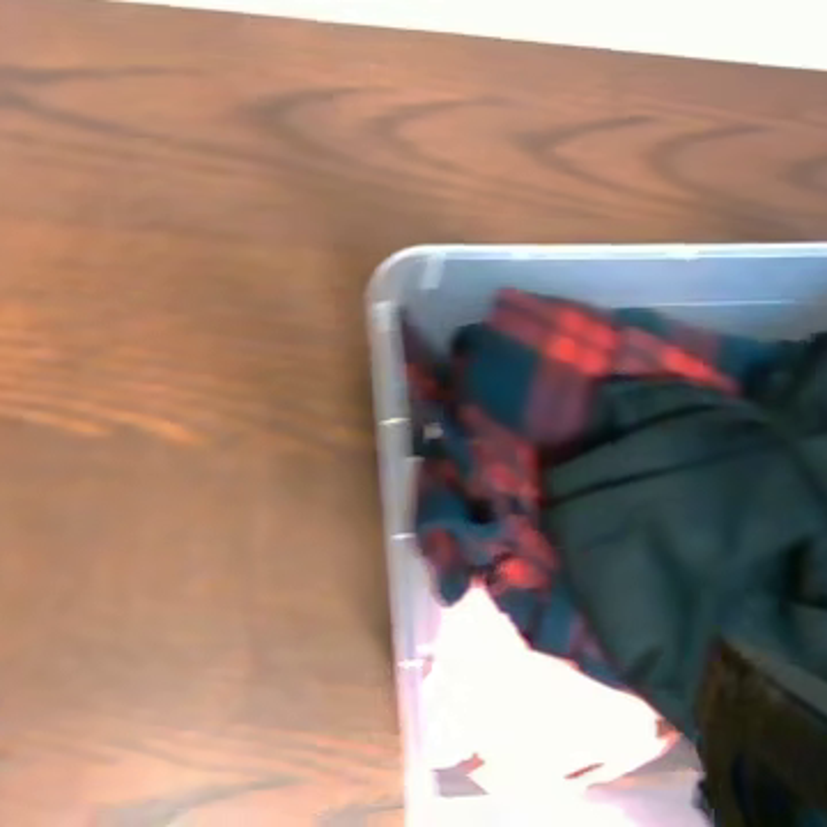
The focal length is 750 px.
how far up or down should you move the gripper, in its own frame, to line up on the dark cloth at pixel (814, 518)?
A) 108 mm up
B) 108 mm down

B

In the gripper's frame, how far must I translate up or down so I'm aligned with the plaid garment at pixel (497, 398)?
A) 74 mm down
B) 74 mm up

A

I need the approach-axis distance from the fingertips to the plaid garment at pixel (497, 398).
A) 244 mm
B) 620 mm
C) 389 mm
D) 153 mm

A

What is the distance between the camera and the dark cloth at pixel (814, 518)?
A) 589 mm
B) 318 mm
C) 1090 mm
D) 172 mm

B

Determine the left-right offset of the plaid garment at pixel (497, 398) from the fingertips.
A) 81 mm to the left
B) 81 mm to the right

B

